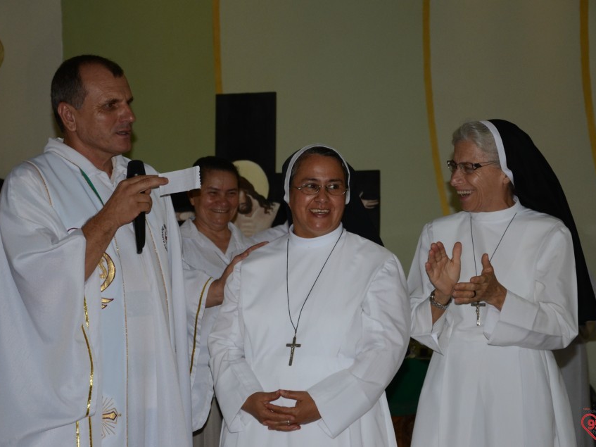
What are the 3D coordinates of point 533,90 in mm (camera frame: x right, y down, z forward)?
(2130, -1205, 6600)

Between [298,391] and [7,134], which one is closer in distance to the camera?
[298,391]

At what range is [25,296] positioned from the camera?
2960 millimetres

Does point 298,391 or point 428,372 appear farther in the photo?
point 428,372

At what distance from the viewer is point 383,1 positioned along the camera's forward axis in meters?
6.99

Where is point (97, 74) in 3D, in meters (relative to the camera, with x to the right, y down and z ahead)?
(-0.94, -0.70, 3.38)

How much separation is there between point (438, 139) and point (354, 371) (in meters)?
4.25

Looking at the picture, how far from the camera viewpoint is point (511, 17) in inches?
263

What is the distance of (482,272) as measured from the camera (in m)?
3.19

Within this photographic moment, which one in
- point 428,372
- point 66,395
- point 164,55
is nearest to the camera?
point 66,395

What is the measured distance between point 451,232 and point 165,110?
4349mm

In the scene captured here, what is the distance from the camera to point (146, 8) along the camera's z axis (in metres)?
7.40

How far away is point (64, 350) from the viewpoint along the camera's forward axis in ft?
9.66

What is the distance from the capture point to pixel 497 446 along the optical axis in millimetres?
3299

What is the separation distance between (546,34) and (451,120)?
1.13 meters

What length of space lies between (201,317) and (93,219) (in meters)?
1.05

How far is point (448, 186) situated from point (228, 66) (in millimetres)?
2490

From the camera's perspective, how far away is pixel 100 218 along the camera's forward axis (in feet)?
9.80

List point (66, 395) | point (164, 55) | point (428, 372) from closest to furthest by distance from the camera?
1. point (66, 395)
2. point (428, 372)
3. point (164, 55)

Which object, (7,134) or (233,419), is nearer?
(233,419)

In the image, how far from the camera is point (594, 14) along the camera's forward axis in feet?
21.6

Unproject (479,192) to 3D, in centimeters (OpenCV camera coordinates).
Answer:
(90, -15, 359)

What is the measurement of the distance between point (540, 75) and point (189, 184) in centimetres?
439
